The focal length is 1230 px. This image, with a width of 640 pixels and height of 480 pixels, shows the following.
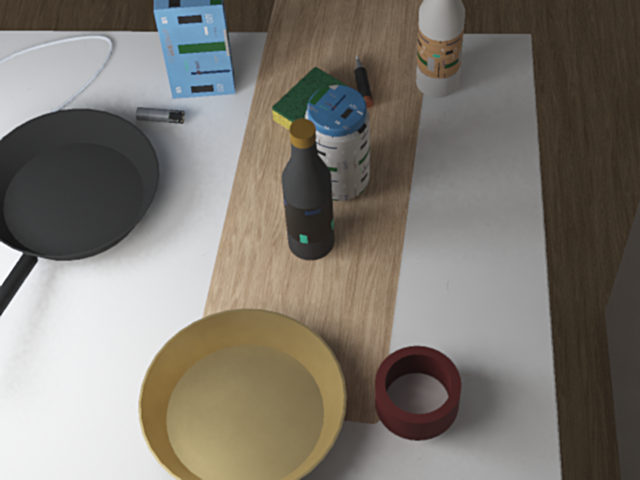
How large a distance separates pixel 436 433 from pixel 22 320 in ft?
1.747

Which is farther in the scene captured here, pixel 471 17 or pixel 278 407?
pixel 471 17

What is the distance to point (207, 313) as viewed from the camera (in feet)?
5.000

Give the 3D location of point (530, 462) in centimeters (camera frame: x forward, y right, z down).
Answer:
(140.1, 24.0, 25.4)

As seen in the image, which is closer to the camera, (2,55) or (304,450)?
(304,450)

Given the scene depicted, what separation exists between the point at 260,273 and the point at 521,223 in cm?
34.2

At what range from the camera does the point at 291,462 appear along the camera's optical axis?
140.6cm

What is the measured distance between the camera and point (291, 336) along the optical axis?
147.2 centimetres

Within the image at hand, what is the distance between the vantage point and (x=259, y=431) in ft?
4.689

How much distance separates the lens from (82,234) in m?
1.592

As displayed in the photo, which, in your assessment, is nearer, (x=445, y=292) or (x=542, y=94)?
(x=445, y=292)

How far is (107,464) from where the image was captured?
1418 millimetres

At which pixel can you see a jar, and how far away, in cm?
[342,138], 149.9 cm

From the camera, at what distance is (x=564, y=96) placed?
2735 millimetres

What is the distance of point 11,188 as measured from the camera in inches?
64.46

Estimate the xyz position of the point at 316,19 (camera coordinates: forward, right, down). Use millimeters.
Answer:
(1791, -5, -322)

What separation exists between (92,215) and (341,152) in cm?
34.6

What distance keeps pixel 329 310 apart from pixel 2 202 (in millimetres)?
465
